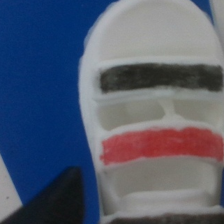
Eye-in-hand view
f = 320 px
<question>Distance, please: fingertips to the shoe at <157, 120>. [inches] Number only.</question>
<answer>1.1</answer>
